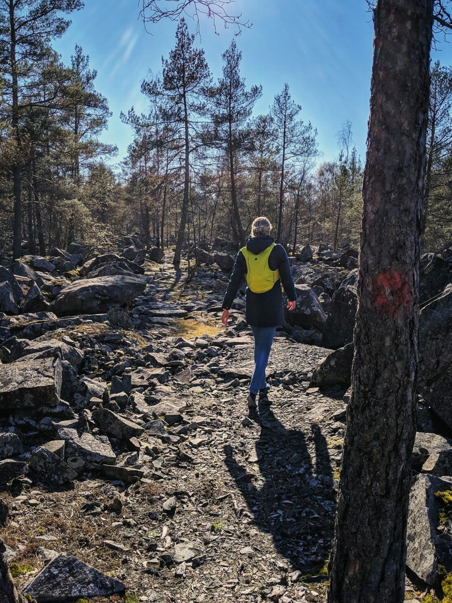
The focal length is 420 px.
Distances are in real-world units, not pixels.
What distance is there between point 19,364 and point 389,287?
482 cm

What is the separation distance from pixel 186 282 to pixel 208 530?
14.8 meters

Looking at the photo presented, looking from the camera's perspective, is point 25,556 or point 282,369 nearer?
point 25,556

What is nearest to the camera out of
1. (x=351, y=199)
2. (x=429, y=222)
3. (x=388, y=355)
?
(x=388, y=355)

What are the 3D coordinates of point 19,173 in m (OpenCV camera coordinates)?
(-9.27, -5.75, 18.71)

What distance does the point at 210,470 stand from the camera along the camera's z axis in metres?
4.37

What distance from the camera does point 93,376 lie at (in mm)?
6761

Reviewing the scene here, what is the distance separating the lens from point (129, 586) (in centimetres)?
278

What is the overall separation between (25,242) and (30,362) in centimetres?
3010

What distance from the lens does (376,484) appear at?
81.4 inches

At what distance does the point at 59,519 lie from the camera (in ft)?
10.9

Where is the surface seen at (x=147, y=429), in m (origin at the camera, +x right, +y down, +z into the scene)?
(-0.99, 1.60, 5.21)

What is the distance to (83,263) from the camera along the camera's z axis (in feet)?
63.9

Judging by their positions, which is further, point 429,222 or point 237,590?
point 429,222

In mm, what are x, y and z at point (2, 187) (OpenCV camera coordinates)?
(-13251, -6735, 24641)

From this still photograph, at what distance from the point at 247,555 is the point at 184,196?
68.7 feet

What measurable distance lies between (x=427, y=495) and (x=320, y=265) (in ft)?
75.4

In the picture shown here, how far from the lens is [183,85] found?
21217 mm

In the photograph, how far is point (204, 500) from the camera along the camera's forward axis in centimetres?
384

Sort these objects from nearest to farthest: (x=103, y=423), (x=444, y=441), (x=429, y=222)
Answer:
(x=444, y=441) → (x=103, y=423) → (x=429, y=222)

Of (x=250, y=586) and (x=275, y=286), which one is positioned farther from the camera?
(x=275, y=286)

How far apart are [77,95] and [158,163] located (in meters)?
6.57

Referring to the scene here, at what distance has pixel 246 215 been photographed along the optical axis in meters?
42.1
